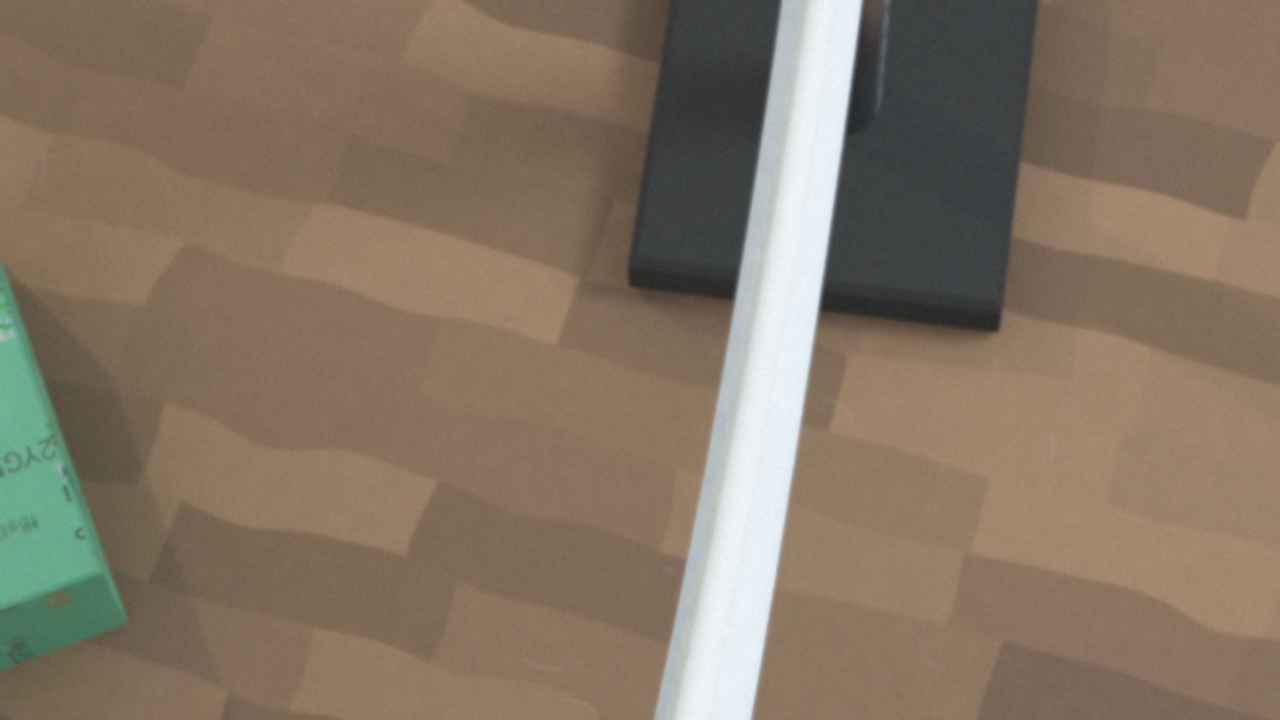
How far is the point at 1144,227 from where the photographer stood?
785 millimetres

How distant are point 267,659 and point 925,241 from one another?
172mm

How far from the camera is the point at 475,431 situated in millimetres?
770

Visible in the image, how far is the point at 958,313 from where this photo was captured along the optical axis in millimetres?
767

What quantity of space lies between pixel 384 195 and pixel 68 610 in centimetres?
12.5

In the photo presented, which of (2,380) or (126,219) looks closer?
(2,380)

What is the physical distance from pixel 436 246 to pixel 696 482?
83mm

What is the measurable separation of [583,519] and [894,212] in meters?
0.098

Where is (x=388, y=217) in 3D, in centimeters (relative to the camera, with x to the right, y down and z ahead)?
(-5.7, -3.3, 79.1)

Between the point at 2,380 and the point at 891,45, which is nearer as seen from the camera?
the point at 2,380

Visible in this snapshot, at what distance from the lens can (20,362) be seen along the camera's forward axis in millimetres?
741

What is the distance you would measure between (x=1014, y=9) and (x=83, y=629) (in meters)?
0.252

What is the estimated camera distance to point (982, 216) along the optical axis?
771 mm

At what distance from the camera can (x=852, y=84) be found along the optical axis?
0.756 m

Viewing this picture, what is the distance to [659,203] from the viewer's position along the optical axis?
77.4cm

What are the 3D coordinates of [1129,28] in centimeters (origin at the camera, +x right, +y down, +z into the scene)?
(11.4, -7.7, 80.5)

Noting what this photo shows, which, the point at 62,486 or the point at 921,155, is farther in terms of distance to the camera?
the point at 921,155

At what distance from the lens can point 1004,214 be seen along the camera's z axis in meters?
0.771

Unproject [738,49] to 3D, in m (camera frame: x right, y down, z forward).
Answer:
(0.022, -0.071, 0.788)

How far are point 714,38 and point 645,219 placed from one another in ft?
0.158

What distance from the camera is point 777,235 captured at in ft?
1.836
